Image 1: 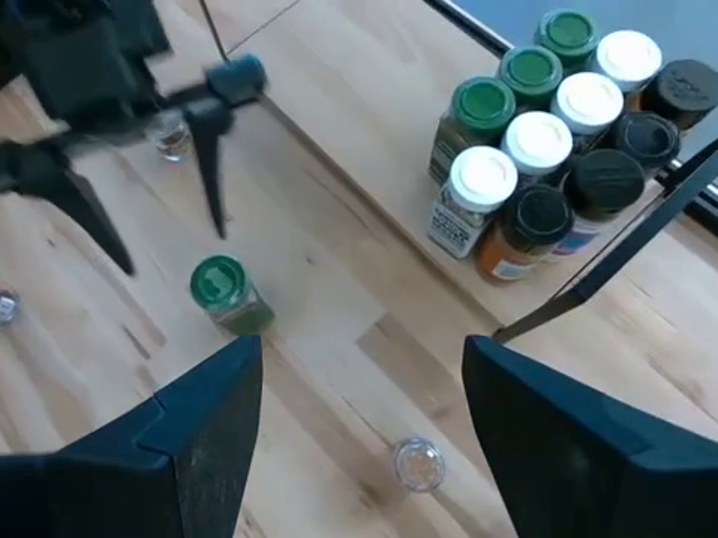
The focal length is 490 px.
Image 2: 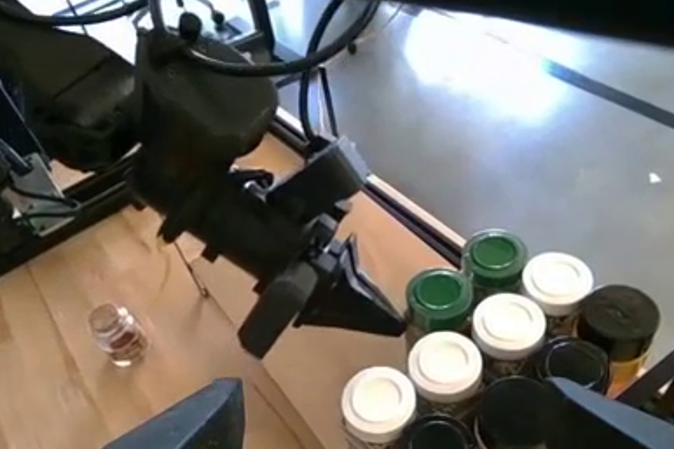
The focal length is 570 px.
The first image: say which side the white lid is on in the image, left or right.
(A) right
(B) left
(A)
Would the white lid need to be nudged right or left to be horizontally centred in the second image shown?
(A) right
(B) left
(B)
